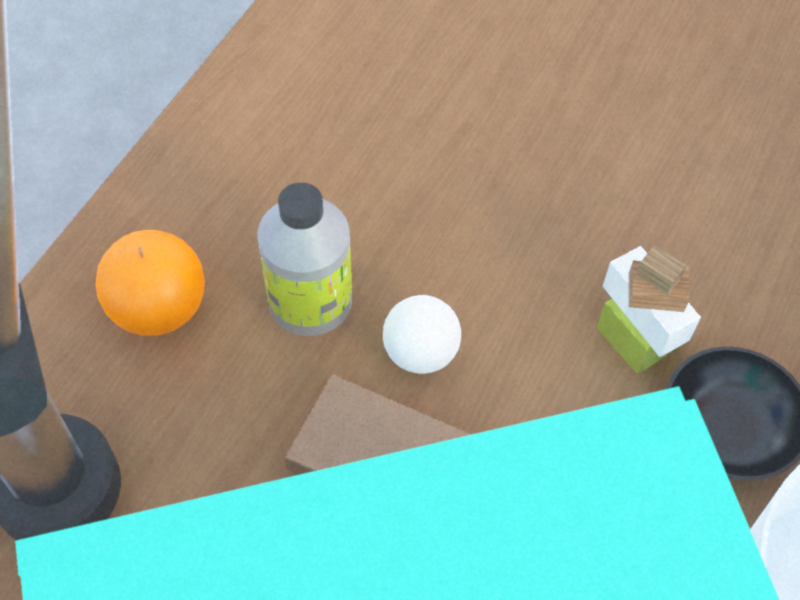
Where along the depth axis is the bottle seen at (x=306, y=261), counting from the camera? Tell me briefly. Depth: 79.4 centimetres.
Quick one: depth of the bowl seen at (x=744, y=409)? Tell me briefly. The bowl seen at (x=744, y=409) sits about 84.4 centimetres away.
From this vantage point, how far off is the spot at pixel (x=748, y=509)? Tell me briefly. It's 80.9 centimetres away.
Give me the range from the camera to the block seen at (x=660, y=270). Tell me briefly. 78.3 centimetres.
